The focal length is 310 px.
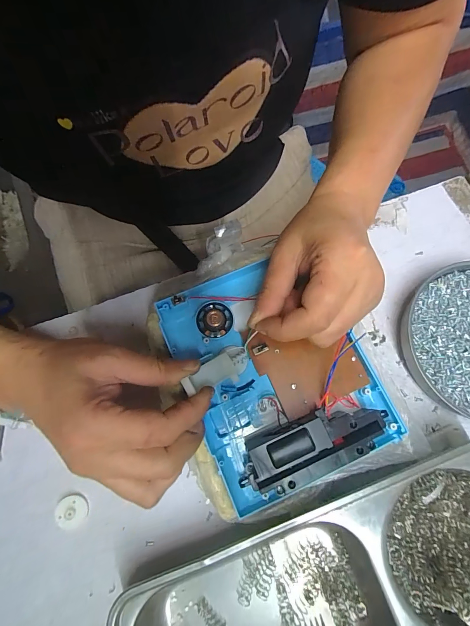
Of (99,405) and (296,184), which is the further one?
(296,184)

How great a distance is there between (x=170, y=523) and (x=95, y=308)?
0.192 m

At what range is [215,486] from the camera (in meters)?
0.211

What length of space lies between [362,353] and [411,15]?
0.274m

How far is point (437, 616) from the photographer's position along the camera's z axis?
18.8cm

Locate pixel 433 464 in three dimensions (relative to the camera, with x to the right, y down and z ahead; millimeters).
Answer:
(137, 104, 208)

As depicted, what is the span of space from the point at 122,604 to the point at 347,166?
13.07 inches

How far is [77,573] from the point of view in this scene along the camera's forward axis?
229mm

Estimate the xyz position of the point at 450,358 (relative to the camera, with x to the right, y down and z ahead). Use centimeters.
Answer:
(18.7, 4.0, 26.4)

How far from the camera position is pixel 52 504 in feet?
0.790

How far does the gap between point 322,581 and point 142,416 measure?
18.2 centimetres

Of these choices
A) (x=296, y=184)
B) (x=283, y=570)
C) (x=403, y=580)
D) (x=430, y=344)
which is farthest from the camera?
(x=296, y=184)

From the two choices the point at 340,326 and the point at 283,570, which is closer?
the point at 340,326

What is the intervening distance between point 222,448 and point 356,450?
0.092 m

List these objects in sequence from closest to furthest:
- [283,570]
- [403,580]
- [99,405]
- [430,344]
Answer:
[99,405]
[403,580]
[283,570]
[430,344]

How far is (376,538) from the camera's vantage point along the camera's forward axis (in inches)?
7.88

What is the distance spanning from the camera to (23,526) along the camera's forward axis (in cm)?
23.9

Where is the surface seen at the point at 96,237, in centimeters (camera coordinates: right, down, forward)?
(-16.3, -8.9, 36.6)

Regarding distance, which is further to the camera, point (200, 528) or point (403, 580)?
point (200, 528)

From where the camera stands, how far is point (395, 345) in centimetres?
27.4

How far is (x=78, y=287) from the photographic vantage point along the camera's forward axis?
0.377 meters

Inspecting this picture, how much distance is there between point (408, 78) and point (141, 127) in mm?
233

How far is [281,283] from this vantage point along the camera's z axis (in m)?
0.202
